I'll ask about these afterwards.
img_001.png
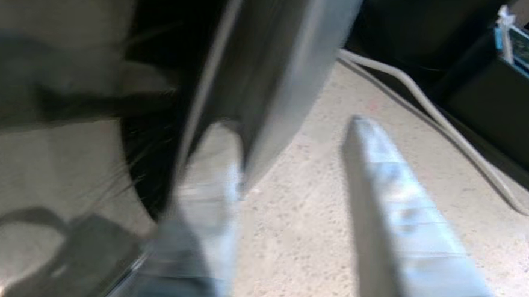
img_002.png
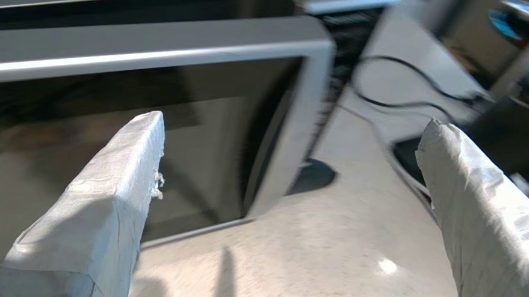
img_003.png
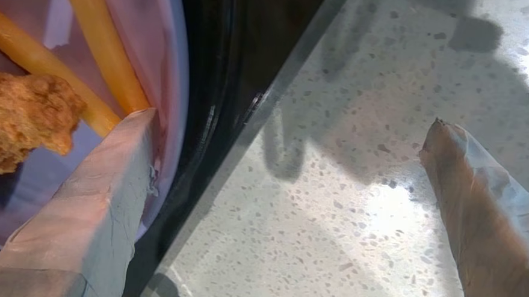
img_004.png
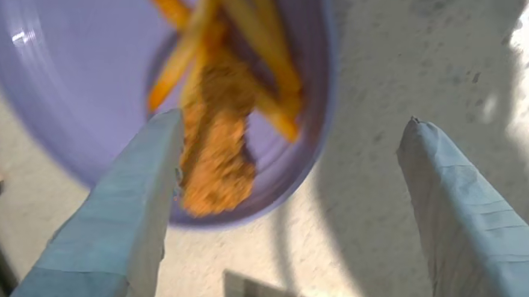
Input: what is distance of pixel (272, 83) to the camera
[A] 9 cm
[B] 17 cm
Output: [B] 17 cm
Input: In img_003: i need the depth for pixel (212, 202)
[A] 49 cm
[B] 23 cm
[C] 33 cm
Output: [B] 23 cm
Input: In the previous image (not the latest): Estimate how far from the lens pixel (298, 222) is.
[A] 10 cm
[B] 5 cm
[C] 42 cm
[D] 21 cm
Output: [D] 21 cm
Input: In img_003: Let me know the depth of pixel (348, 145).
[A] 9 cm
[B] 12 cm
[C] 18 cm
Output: [C] 18 cm
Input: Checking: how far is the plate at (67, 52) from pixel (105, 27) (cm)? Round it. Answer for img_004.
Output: 3 cm
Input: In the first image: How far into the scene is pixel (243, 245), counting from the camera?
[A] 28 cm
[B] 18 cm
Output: [A] 28 cm
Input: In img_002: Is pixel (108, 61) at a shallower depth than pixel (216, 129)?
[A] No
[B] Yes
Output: [B] Yes
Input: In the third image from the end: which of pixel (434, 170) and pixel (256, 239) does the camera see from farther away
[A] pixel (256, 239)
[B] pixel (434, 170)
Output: [A] pixel (256, 239)
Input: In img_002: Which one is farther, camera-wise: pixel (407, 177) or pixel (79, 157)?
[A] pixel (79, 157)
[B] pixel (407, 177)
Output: [B] pixel (407, 177)
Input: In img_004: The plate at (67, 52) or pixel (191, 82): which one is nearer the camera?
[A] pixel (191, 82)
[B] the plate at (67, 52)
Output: [A] pixel (191, 82)
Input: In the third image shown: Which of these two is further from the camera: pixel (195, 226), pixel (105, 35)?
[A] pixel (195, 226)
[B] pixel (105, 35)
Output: [A] pixel (195, 226)
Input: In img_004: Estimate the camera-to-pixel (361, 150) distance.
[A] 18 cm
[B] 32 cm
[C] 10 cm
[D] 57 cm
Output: [A] 18 cm
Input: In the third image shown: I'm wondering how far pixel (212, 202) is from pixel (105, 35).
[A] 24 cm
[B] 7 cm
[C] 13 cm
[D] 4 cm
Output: [C] 13 cm
